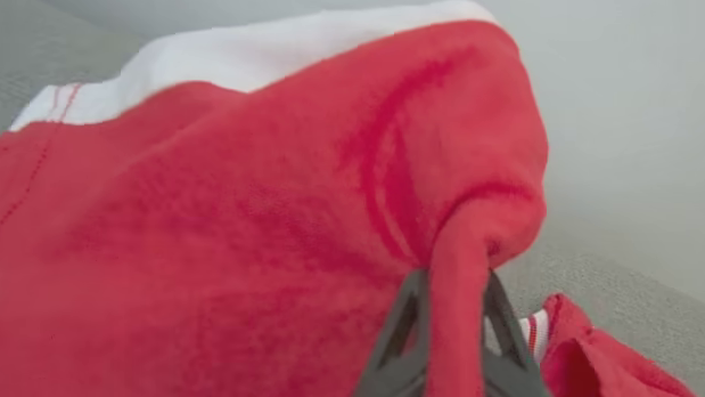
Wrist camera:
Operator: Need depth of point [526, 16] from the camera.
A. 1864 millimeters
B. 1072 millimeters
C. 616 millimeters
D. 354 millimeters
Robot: D.
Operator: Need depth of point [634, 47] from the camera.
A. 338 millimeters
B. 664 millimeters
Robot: A.
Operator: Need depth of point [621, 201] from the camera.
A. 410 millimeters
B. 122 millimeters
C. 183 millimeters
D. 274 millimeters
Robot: A.
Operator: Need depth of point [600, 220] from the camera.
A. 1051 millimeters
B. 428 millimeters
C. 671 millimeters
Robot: B.
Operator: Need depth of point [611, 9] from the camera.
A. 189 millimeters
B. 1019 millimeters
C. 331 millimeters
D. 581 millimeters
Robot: C.
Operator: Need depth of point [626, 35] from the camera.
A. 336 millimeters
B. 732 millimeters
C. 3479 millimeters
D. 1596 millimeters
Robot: A.
